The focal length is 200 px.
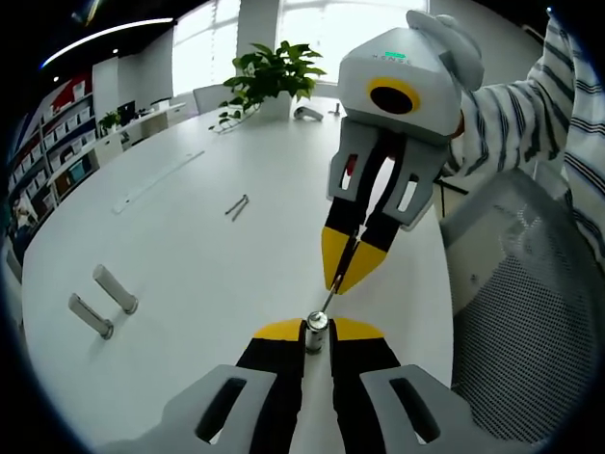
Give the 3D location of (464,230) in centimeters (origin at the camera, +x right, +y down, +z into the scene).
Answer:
(25.7, 0.5, 25.1)

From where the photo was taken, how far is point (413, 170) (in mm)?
119

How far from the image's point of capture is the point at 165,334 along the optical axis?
14.8 cm

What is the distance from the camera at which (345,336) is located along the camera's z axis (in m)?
0.087

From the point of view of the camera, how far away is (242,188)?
1.126ft

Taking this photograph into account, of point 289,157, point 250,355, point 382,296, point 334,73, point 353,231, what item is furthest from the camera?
point 334,73

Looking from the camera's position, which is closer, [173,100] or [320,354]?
[320,354]

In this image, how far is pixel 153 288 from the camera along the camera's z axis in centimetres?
18.5

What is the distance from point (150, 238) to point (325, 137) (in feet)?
1.766

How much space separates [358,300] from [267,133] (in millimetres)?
585

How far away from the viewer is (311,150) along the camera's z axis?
48.6cm

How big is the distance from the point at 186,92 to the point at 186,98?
0.153 m

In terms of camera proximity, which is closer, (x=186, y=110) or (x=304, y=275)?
(x=304, y=275)

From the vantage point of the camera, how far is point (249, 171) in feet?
1.287

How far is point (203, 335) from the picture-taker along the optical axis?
15.5 centimetres

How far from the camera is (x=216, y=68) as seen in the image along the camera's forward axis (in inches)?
90.76

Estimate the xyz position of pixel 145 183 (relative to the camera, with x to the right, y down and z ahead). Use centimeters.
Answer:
(-37.2, -10.3, 37.1)

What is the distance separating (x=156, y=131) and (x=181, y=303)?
11.689 feet

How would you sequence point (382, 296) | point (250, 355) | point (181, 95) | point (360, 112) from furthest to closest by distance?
point (181, 95) → point (382, 296) → point (360, 112) → point (250, 355)

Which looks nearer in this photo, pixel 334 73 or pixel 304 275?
pixel 304 275

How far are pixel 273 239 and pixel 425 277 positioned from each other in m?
0.194

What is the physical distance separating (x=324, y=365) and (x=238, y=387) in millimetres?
117

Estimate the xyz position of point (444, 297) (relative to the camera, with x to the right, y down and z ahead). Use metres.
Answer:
(0.165, 0.082, 0.186)
